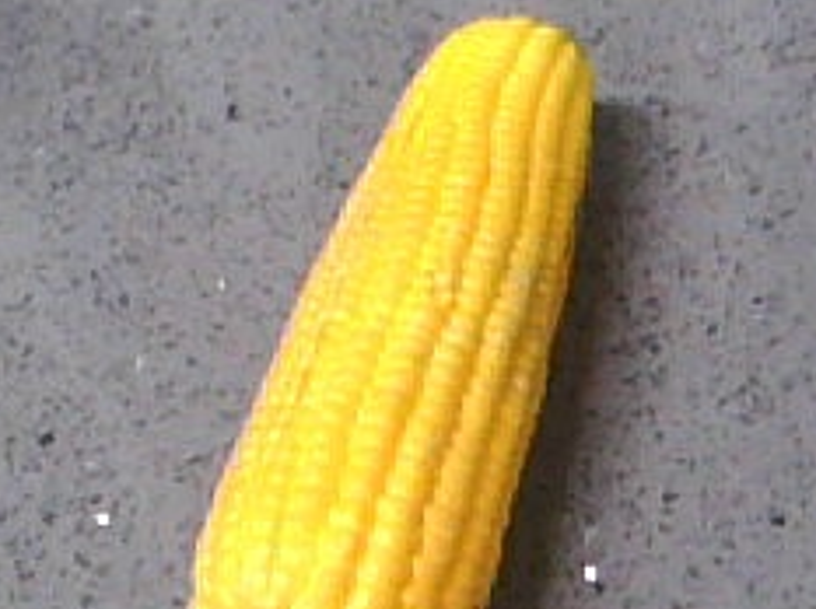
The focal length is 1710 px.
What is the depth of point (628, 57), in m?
0.418
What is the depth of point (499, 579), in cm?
32.2
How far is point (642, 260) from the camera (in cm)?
37.3
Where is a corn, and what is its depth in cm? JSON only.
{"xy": [344, 568], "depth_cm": 27.7}
